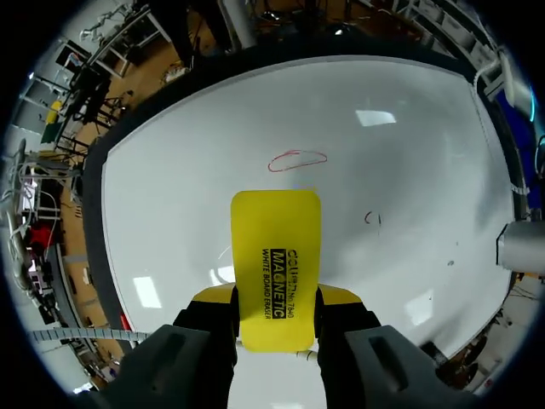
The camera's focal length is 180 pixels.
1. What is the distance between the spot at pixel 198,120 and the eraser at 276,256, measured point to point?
Around 21.5 centimetres
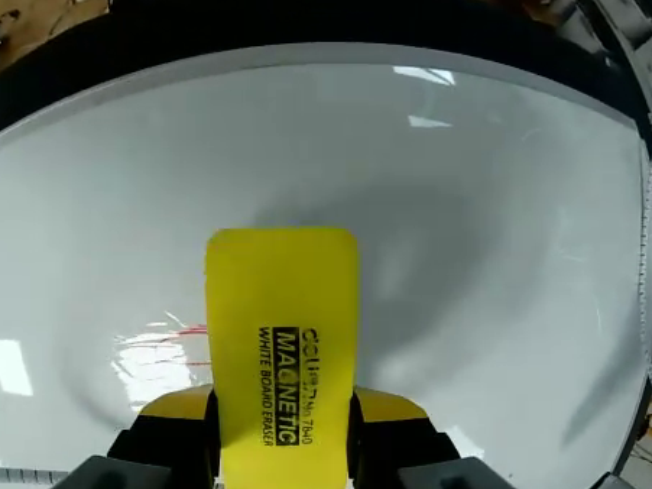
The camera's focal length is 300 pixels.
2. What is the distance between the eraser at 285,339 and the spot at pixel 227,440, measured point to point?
Around 4.5 centimetres
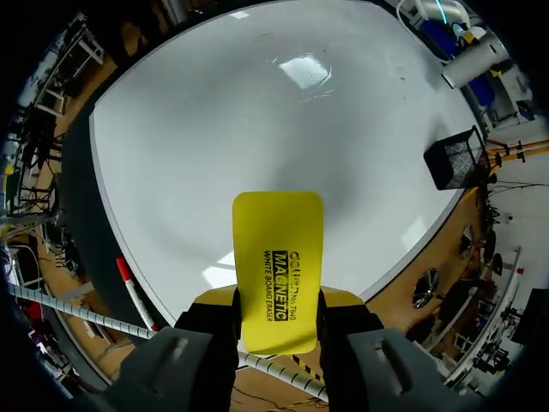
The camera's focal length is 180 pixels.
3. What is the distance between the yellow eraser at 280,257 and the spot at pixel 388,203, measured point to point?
Around 19.0 centimetres
